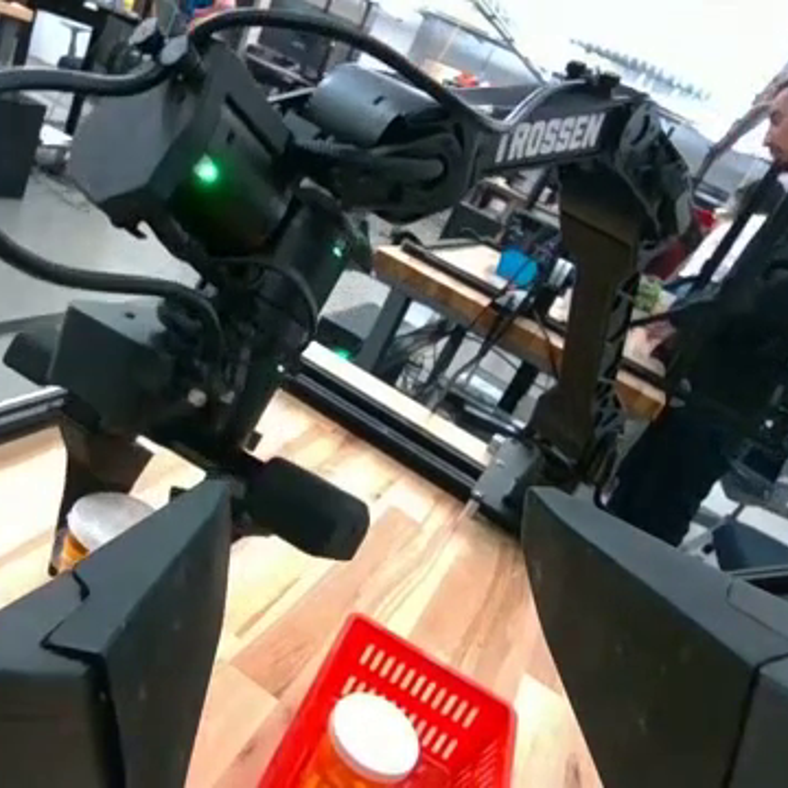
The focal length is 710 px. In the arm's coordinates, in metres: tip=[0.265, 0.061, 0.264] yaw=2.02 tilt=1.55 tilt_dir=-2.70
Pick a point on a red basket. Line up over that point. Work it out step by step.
Red basket: pixel (465, 721)
Spot straight below the gripper: below the image
Offset right in the image ≈ 0.177 m
Offset up in the image ≈ 0.227 m
Image right, in the arm's axes = (cos(yaw), sin(yaw)) = (cos(2.02), sin(2.02)) = (-0.434, 0.901)
Image up, in the arm's axes = (-sin(yaw), cos(yaw)) = (-0.901, -0.434)
Move = offset right × image right + offset up × image up = 0.177 × (-0.434, 0.901) + 0.227 × (-0.901, -0.434) = (-0.281, 0.061) m
Goal = tip + move = (0.265, 0.061) + (-0.281, 0.061) = (-0.016, 0.122) m
Length of the move = √((-0.281)² + 0.061²) = 0.288 m
Lined up to begin with (within 0.02 m)? 0.288 ≥ 0.02, so no
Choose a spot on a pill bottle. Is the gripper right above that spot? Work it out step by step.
Pill bottle: pixel (106, 513)
Spot straight below the gripper: below the image
Offset right in the image ≈ -0.057 m
Offset up in the image ≈ 0.185 m
Image right, in the arm's axes = (cos(yaw), sin(yaw)) = (cos(2.02), sin(2.02)) = (-0.434, 0.901)
Image up, in the arm's axes = (-sin(yaw), cos(yaw)) = (-0.901, -0.434)
Move = offset right × image right + offset up × image up = -0.057 × (-0.434, 0.901) + 0.185 × (-0.901, -0.434) = (-0.142, -0.132) m
Goal = tip + move = (0.265, 0.061) + (-0.142, -0.132) = (0.123, -0.071) m
Length of the move = √((-0.142)² + (-0.132)²) = 0.194 m
Lined up (within 0.02 m)? 0.194 ≥ 0.02, so no
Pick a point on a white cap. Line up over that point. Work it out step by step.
White cap: pixel (368, 723)
Spot straight below the gripper: below the image
Offset right in the image ≈ 0.098 m
Offset up in the image ≈ 0.171 m
Image right, in the arm's axes = (cos(yaw), sin(yaw)) = (cos(2.02), sin(2.02)) = (-0.434, 0.901)
Image up, in the arm's axes = (-sin(yaw), cos(yaw)) = (-0.901, -0.434)
Move = offset right × image right + offset up × image up = 0.098 × (-0.434, 0.901) + 0.171 × (-0.901, -0.434) = (-0.197, 0.014) m
Goal = tip + move = (0.265, 0.061) + (-0.197, 0.014) = (0.068, 0.075) m
Length of the move = √((-0.197)² + 0.014²) = 0.197 m
Lined up to begin with (within 0.02 m)? 0.197 ≥ 0.02, so no
